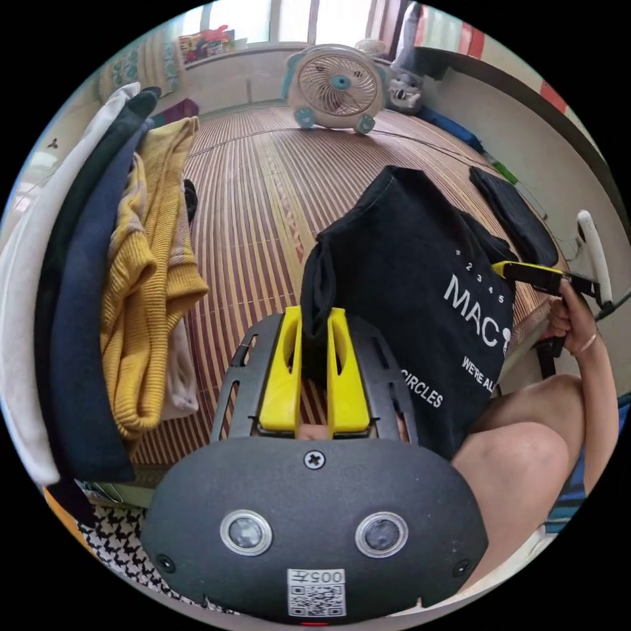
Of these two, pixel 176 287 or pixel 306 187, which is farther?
pixel 306 187

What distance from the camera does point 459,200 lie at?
0.300 meters

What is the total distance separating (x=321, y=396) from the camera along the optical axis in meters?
0.167

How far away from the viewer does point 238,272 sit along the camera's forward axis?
19.0cm

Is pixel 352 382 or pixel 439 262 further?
pixel 439 262

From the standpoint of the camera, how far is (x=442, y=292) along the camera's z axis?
8.10 inches

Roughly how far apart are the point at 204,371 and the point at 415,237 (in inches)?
11.89

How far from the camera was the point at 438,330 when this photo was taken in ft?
0.619

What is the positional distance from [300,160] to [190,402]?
16.28 inches

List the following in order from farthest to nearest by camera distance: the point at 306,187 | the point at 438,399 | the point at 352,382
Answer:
the point at 306,187 → the point at 438,399 → the point at 352,382

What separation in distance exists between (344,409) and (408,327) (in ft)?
0.509

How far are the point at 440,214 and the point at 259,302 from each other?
0.306 metres

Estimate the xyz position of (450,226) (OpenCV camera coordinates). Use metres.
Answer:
(0.216, -0.153, 0.232)

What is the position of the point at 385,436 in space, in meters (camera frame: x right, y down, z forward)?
(0.025, 0.043, 0.058)

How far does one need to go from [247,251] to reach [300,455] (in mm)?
210

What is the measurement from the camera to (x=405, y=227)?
0.720ft

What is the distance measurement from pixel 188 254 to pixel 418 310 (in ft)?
0.766

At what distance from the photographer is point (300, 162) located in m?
0.275

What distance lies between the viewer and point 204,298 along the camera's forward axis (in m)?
0.178

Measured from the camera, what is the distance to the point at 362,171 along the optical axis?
28.2 cm

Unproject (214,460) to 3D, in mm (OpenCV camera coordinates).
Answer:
(-33, 44, 43)

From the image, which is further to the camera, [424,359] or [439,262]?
[439,262]

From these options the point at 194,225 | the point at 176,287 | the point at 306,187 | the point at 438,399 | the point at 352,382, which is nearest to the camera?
the point at 352,382
